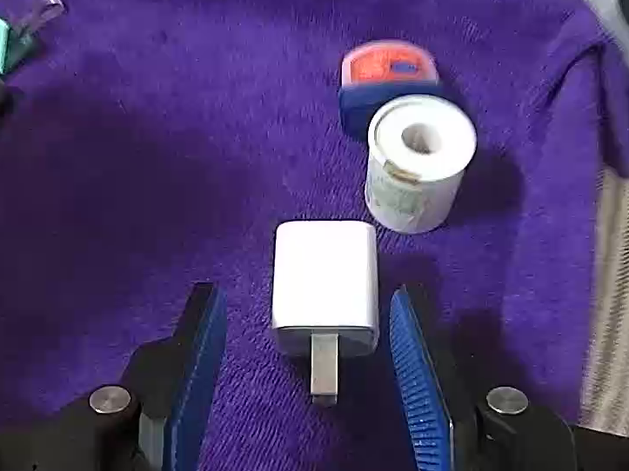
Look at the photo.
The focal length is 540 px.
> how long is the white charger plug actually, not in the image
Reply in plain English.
My estimate is 5 cm.
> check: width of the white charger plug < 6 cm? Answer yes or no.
Yes.
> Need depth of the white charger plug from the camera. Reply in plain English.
It's 13 cm away.
